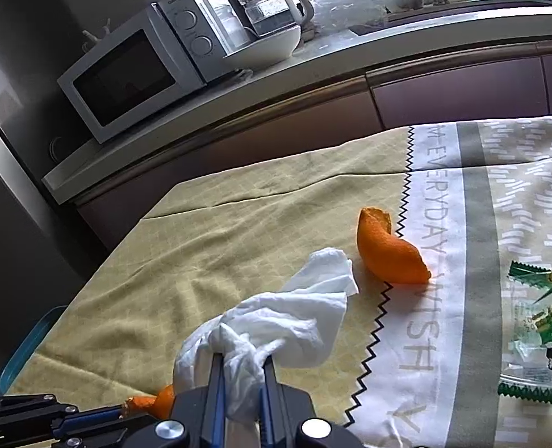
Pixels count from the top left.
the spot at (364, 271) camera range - 22.5 cm.
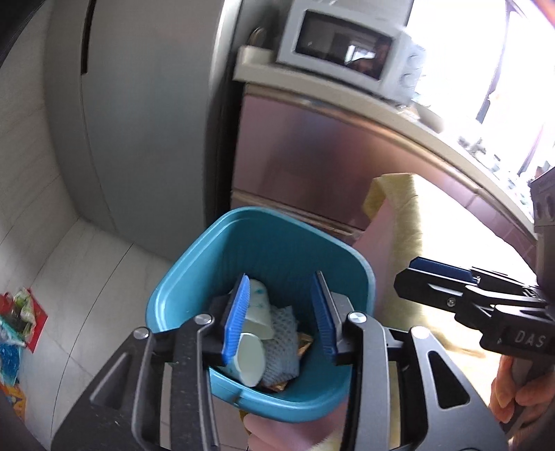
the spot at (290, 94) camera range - 41.7 cm.
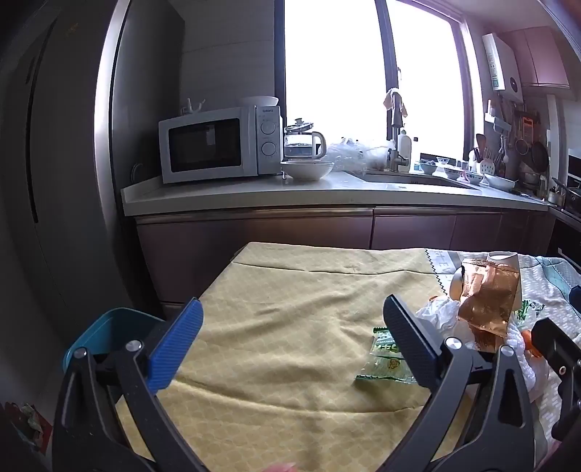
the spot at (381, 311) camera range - 26.2 cm.
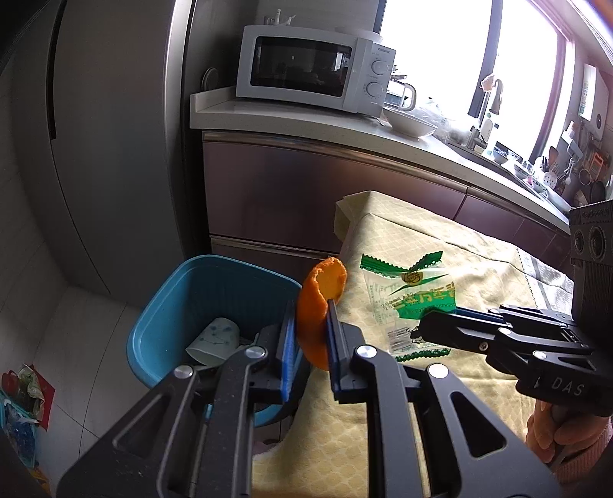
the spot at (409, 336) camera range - 12.7 cm.
